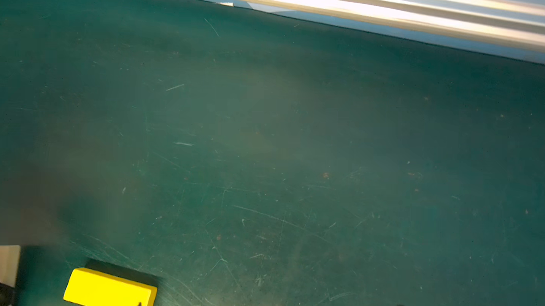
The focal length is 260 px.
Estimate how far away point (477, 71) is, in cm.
32.7
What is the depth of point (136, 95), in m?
0.341
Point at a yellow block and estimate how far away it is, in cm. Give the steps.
Pixel: (97, 290)
Opposite edges: (68, 282), (152, 305)
Size in pixels = sqrt((152 - 68)^2 + (305 - 282)^2) = 87 px
Real size ≈ 9.4 cm
Depth = focal length * real size / size in pixels = 260 * 9.4 / 87 = 28.1 cm
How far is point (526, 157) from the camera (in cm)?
29.9
